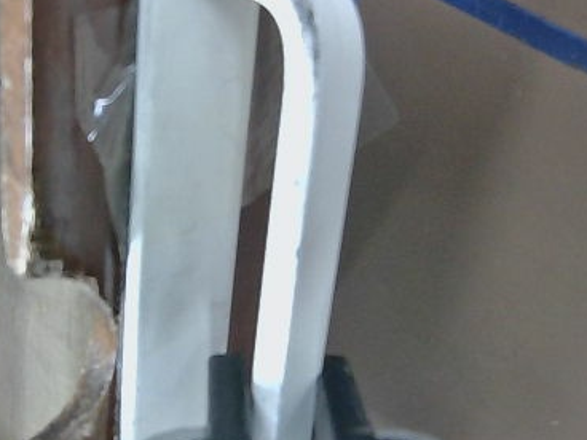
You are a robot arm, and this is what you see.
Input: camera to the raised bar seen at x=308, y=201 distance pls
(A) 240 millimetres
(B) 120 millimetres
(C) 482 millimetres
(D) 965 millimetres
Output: (B) 120 millimetres
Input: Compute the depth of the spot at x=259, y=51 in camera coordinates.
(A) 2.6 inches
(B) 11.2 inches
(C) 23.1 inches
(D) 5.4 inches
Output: (D) 5.4 inches
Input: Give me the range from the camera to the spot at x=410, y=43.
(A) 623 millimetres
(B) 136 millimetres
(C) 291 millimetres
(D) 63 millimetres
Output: (C) 291 millimetres
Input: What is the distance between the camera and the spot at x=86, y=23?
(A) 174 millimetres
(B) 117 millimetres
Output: (B) 117 millimetres
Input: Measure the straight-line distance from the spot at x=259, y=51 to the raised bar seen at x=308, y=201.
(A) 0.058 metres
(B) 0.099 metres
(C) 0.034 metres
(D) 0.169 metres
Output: (C) 0.034 metres
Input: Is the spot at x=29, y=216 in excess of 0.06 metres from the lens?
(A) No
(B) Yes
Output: (B) Yes
